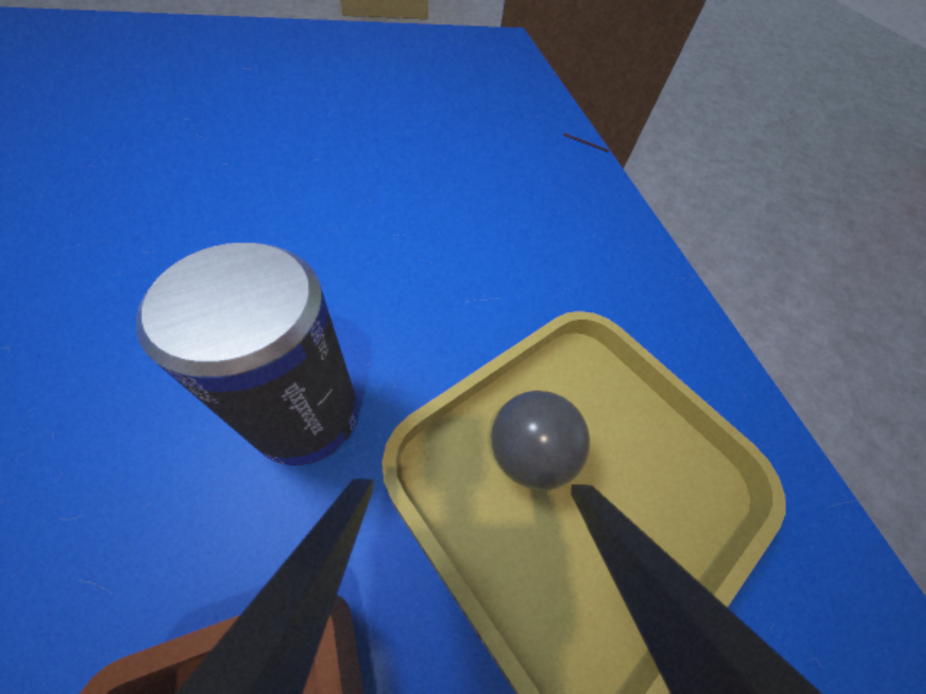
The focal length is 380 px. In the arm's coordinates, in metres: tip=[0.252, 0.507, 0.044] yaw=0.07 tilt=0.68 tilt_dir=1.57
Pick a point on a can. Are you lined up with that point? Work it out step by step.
Can: at (253, 347)
Spot straight below the gripper: (451, 525)
Gap right in the picture ≈ -0.080 m
Gap up in the picture ≈ 0.041 m
Picture right, in the arm's axes = (cos(yaw), sin(yaw)) = (cos(0.07), sin(0.07)) = (0.998, 0.070)
Picture up, in the arm's axes = (-sin(yaw), cos(yaw)) = (-0.070, 0.998)
Move = gap right × picture right + gap up × picture up = -0.080 × (0.998, 0.070) + 0.041 × (-0.070, 0.998) = (-0.083, 0.035) m
Goal = tip + move = (0.252, 0.507) + (-0.083, 0.035) = (0.169, 0.542) m
Distance to move = √((-0.083)² + 0.035²) = 0.090 m
Lined up (within 0.02 m)? 0.090 ≥ 0.02, so no
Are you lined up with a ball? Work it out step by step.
Ball: at (540, 440)
Spot straight below the gripper: (451, 525)
Gap right in the picture ≈ 0.041 m
Gap up in the picture ≈ 0.034 m
Picture right, in the arm's axes = (cos(yaw), sin(yaw)) = (cos(0.07), sin(0.07)) = (0.998, 0.070)
Picture up, in the arm's axes = (-sin(yaw), cos(yaw)) = (-0.070, 0.998)
Move = gap right × picture right + gap up × picture up = 0.041 × (0.998, 0.070) + 0.034 × (-0.070, 0.998) = (0.039, 0.037) m
Goal = tip + move = (0.252, 0.507) + (0.039, 0.037) = (0.291, 0.544) m
Distance to move = √(0.039² + 0.037²) = 0.054 m
Lined up (within 0.02 m)? 0.054 ≥ 0.02, so no
